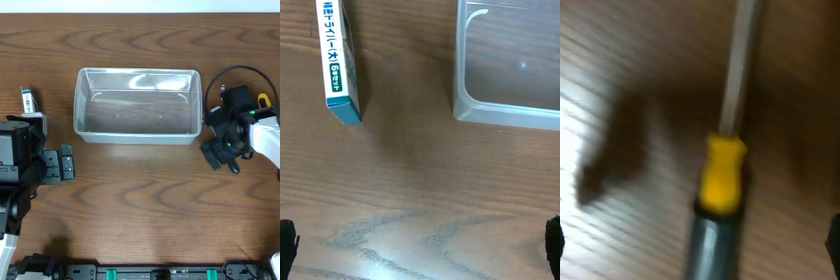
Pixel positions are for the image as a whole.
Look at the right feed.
> how far apart the screwdriver at [721, 173] and pixel [675, 139]
[centimetres] Roughly is fine. Use a full sentence.
Measured in 3D, the distance from the screwdriver at [721, 173] to pixel [675, 139] is 2 centimeters.
> Please tell me the depth of the screwdriver at [721, 173] as seen from the camera. [centimetres] Roughly is fine. Use a full sentence.
In camera coordinates, the screwdriver at [721, 173] has a depth of 9 centimeters.
> Give the depth of pixel [647, 133] relative to the camera. [centimetres] Roughly is fine. Use a full sentence.
The camera is separated from pixel [647, 133] by 10 centimeters.
> What is the distance between the camera and pixel [778, 91]? [centimetres] Roughly is fine. Use a full sentence.
Along the camera's viewing axis, pixel [778, 91] is 9 centimeters out.
